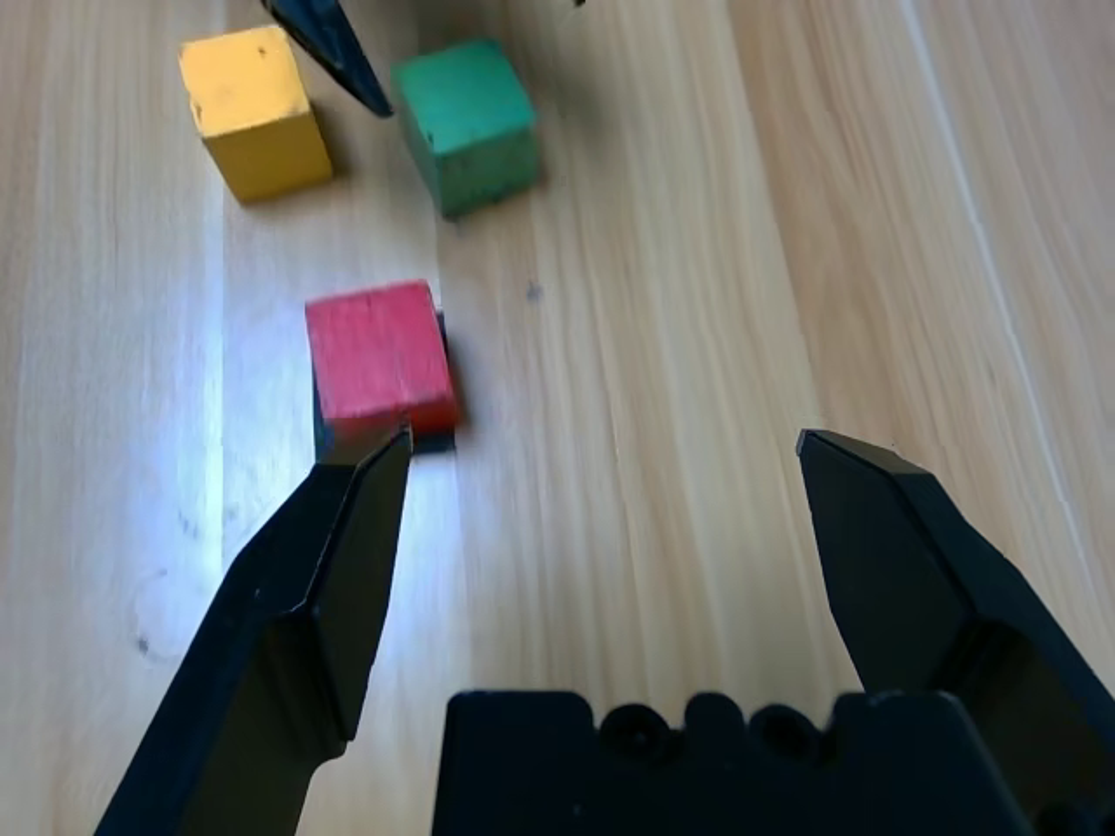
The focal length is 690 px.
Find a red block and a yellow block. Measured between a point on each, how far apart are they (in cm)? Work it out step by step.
Red block: at (377, 349), depth ≈ 21.5 cm
Yellow block: at (253, 114), depth ≈ 23.9 cm
Gap in the image plane ≈ 9.9 cm
Depth gap = 23.9 - 21.5 = 2.4 cm
Straight-line distance = √(gap in the image plane² + depth gap²) = √(9.9² + 2.4²) = 10.2 cm
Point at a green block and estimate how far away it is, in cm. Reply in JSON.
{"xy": [466, 112], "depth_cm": 24.6}
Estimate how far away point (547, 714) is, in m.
0.06
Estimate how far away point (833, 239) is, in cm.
28.1
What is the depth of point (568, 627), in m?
0.23
